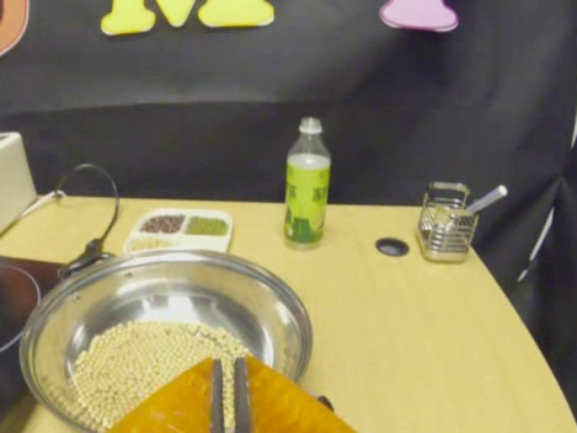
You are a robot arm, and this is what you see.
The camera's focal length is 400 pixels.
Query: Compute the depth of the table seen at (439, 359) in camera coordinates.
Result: Roughly 39.4 cm from the viewpoint.
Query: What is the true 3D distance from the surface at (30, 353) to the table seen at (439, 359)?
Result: It comes to 42.0 cm.
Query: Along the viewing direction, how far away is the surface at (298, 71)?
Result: It's roughly 74.4 cm from the lens.
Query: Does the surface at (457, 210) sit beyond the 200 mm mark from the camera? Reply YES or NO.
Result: YES
